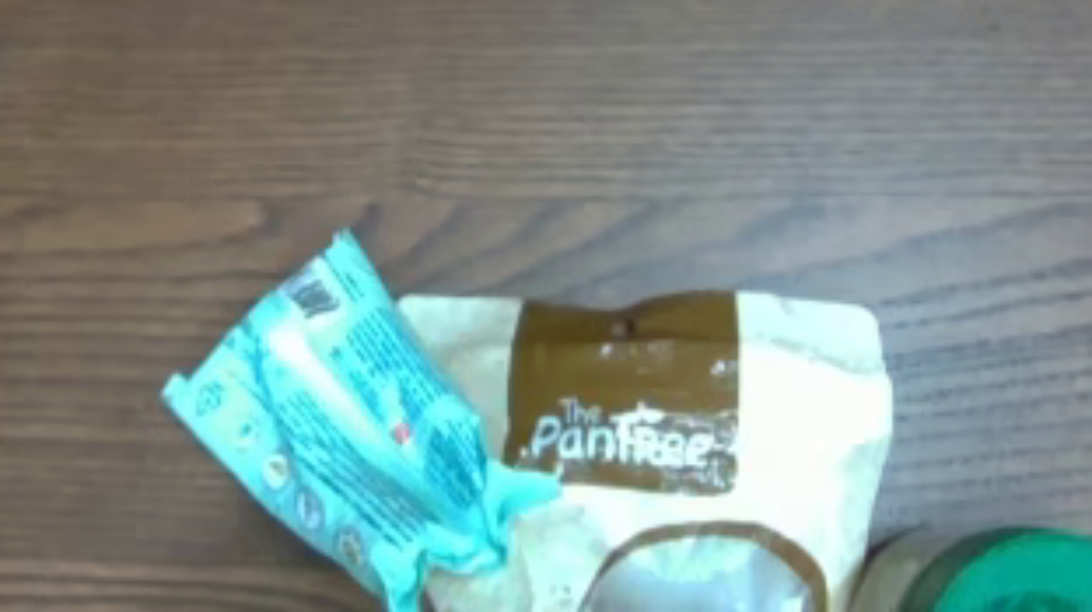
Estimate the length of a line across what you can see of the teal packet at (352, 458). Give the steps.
Actual size ~ 6.4 cm
Edges: (285, 522), (441, 377)
Size in the image = sqrt((441 - 285)**2 + (522 - 377)**2) = 213 px
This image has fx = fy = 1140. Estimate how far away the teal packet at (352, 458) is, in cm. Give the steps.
Depth = focal length * actual size / size in the image = 1140 * 6.4 / 213 = 34.3 cm
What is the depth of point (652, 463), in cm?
33.3
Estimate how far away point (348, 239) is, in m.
0.37
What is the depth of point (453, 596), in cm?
32.9
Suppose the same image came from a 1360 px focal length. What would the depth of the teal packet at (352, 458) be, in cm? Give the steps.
Depth = focal length * actual size / size in the image = 1360 * 6.4 / 213 = 40.9 cm
